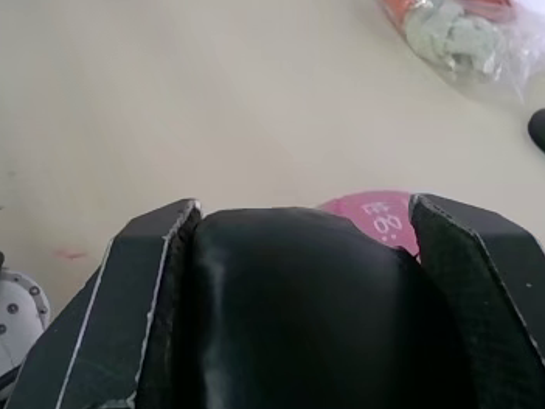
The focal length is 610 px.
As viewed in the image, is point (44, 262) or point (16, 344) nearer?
point (16, 344)

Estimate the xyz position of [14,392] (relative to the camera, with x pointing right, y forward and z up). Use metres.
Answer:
(-0.026, 0.060, -0.019)

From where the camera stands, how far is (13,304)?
1.039 feet

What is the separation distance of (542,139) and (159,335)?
2.286 ft

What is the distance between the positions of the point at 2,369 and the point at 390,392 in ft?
0.911

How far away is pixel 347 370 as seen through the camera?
71 mm

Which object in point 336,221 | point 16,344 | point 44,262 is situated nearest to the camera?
point 336,221

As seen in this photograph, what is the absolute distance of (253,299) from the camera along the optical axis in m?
0.076

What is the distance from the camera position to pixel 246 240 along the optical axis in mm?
84

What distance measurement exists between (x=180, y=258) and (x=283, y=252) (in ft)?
0.046

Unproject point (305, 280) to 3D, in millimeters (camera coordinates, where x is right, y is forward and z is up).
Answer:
(4, 78, -10)

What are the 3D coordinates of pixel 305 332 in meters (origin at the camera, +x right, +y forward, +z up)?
(0.004, 0.073, -0.015)

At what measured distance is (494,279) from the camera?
7.0 cm

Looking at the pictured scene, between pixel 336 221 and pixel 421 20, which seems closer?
pixel 336 221

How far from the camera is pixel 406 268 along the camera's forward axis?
0.287 ft

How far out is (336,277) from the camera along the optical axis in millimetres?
80

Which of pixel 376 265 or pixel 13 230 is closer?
pixel 376 265

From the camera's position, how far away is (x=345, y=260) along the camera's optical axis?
8.4 cm

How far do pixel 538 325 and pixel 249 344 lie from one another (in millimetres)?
32

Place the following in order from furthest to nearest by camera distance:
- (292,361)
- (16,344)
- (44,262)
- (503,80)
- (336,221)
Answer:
(503,80), (44,262), (16,344), (336,221), (292,361)

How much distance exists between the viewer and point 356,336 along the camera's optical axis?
2.92 inches

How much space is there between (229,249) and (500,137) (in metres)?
0.664

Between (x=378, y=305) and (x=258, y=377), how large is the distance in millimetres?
19
